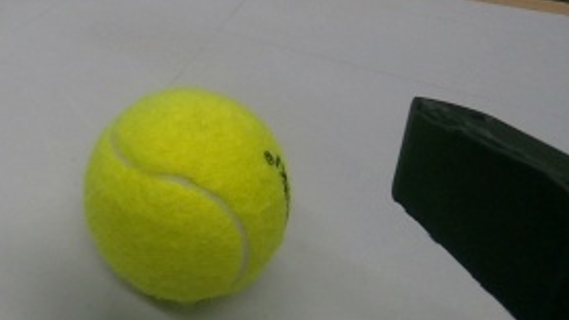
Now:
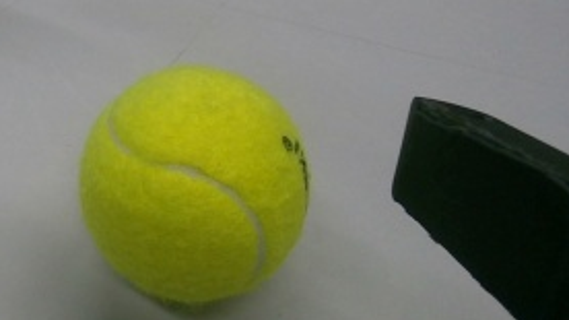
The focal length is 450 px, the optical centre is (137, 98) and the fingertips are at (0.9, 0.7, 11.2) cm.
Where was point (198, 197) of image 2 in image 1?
[189, 203]
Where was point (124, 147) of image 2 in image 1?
[125, 159]
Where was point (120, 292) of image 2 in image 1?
[118, 291]
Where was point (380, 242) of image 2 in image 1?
[360, 251]
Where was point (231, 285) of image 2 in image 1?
[219, 285]
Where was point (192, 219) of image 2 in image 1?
[184, 223]
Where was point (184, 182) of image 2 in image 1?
[177, 190]
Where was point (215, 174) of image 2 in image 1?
[204, 184]
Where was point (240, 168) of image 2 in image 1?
[226, 178]
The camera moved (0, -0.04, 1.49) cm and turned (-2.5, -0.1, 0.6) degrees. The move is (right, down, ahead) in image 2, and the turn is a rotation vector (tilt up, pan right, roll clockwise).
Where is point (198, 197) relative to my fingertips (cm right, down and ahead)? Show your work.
Same point in image 1: (189, 203)
Lens distortion: small
Corrected for the turn = (189, 203) rotated by (2.5, 0.1, -0.6) degrees = (190, 182)
Disparity in y = 182 - 197 = -15 px
Pixels from centre = 182 - 98 = 84 px
Depth = (focal length * move down - pixels from centre * move ahead) / disparity = (450 * (-0.04) - 84 * 1.49) / (-15) = (-18 - 125.16) / (-15) = -143.16 / (-15) = 9.5 cm
Right of the camera = (x - centre x) * depth / focal length = (198 - 137) * 9.5 / 450 = 1.3 cm
Down from the camera = (y - centre y) * depth / focal length = (197 - 98) * 9.5 / 450 = 2.1 cm
Offset = (right, down, depth) - fingertips = (1.3, 2.1, 9.5) - (0.9, 0.7, 11.2) = (0.4, 1.4, -1.7) cm
Between the fingers? yes
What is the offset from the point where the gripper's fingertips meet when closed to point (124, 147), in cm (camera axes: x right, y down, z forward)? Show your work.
Same point in image 1: (125, 159)
Lens distortion: small
Corrected for the turn = (125, 159) rotated by (2.5, 0.1, -0.6) degrees = (126, 139)
Disparity in y = 139 - 147 = -8 px, too small to triangulate
Depth by eye: about 11.1 cm
Right of the camera = (x - centre x) * depth / focal length = (124 - 137) * 11.1 / 450 = -0.3 cm
Down from the camera = (y - centre y) * depth / focal length = (147 - 98) * 11.1 / 450 = 1.2 cm
Offset = (right, down, depth) - fingertips = (-0.3, 1.2, 11.1) - (0.9, 0.7, 11.2) = (-1.2, 0.5, -0.1) cm
Between the fingers? yes
